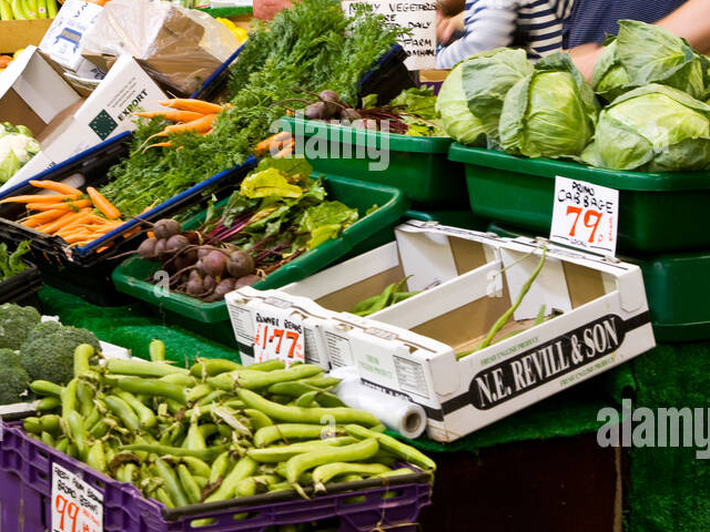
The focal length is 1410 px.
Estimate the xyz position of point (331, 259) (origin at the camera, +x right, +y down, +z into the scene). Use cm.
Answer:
(-5, -1, 295)

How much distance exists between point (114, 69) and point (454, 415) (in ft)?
7.12

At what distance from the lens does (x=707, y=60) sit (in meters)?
2.79

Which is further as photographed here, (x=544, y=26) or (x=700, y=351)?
(x=544, y=26)

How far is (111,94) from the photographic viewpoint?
166 inches

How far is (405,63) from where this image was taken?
12.1 ft

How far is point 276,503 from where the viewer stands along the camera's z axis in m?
2.02

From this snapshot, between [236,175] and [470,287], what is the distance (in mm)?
884

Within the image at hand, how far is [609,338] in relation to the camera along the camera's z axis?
2.57m

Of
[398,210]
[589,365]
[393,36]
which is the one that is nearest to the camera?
[589,365]

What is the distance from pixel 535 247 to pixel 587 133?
0.80ft

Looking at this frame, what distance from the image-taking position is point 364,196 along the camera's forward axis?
3146mm

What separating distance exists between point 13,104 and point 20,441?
269 cm

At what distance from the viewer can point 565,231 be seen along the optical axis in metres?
2.72

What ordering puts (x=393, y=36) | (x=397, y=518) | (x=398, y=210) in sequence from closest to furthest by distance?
(x=397, y=518) → (x=398, y=210) → (x=393, y=36)

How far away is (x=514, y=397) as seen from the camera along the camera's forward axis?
2.49 m

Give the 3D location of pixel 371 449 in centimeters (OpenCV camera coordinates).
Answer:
(2, 28, 221)

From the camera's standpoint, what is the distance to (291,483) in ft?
6.80

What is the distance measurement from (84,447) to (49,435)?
0.46 ft

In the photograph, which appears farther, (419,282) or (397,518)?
(419,282)

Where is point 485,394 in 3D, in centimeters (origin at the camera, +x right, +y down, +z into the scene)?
(22, 22, 245)

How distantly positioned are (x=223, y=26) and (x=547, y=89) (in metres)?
2.37
